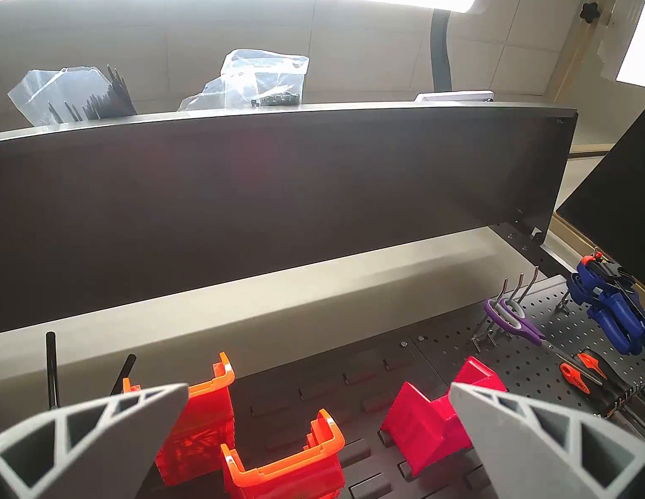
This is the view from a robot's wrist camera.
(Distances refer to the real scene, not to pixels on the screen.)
### The spot at x=52, y=341 is how far from the spot at x=113, y=33? No need to be exact.
54 inches.

### From the camera's point of view, which is nearer: the spot at x=72, y=242 or the spot at x=431, y=246?
The spot at x=72, y=242.

### So how far is the spot at x=223, y=98 from the spot at x=6, y=181? No need to be exact.
11 inches.

### I'd like the distance from the camera to the spot at x=6, y=181. No need to be exact.
16 inches.

